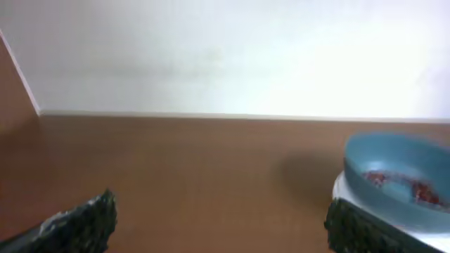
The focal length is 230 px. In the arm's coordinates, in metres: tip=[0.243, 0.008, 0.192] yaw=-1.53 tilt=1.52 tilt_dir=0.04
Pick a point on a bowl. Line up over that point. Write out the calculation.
Bowl: at (401, 157)
Spot straight below the gripper: below the image
Error right in the image ≈ 0.286 m
Error up in the image ≈ 0.236 m
Image right, in the arm's axes = (cos(yaw), sin(yaw)) = (cos(-1.53), sin(-1.53)) = (0.041, -0.999)
Image up, in the arm's axes = (-sin(yaw), cos(yaw)) = (0.999, 0.041)
Move = error right × image right + error up × image up = 0.286 × (0.041, -0.999) + 0.236 × (0.999, 0.041) = (0.247, -0.276) m
Goal = tip + move = (0.243, 0.008) + (0.247, -0.276) = (0.490, -0.268) m
Distance to move = √(0.247² + (-0.276)²) = 0.370 m
Already lined up (within 0.02 m)? 0.370 ≥ 0.02, so no
